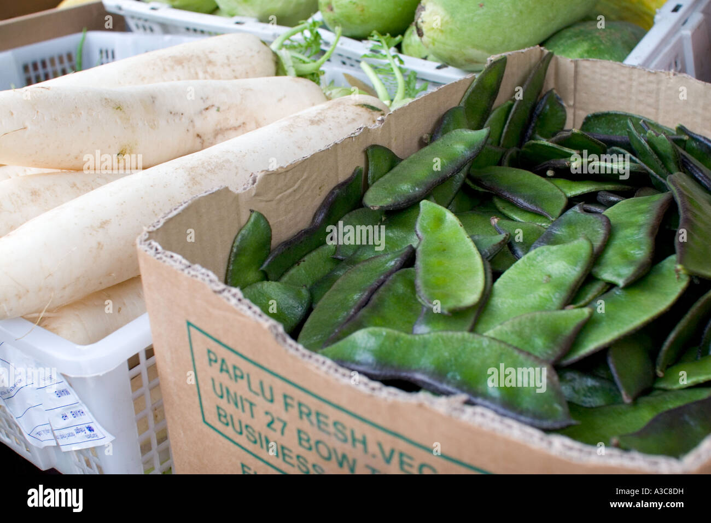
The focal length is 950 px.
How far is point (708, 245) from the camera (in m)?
0.522
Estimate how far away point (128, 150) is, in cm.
70.3
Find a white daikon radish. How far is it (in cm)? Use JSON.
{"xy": [182, 65], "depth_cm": 81.5}
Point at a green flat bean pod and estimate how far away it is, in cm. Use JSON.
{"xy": [460, 370], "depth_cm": 46.0}
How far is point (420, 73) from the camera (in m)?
0.897
